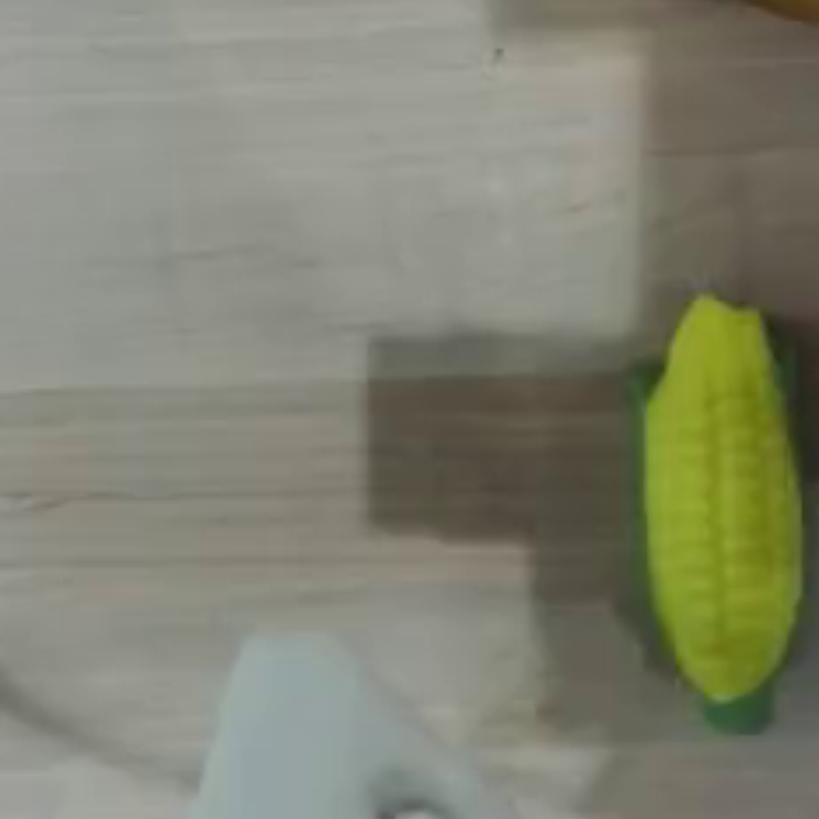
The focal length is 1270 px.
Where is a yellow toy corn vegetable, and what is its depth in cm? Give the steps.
Pixel: (719, 484)
Opposite edges: (721, 302), (721, 726)
Span in pixels = 726 − 302 = 424 px
Actual span ≈ 9.3 cm
Distance from the camera = focal length × actual span ÷ span in pixels = 1270 × 9.3 ÷ 424 = 27.9 cm
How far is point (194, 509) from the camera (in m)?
0.286
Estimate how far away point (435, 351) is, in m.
0.277
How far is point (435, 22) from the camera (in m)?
0.256
